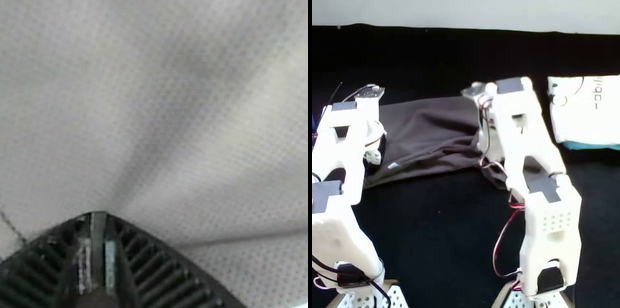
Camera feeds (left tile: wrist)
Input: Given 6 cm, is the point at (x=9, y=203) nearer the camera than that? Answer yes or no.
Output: No
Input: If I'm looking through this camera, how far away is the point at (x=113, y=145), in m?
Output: It's about 0.14 m away.
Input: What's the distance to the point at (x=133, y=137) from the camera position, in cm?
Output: About 14 cm.
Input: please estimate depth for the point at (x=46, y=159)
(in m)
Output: Depth: 0.14 m.
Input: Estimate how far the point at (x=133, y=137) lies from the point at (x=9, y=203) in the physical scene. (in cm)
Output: 4 cm
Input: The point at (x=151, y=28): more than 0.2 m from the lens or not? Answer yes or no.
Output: No
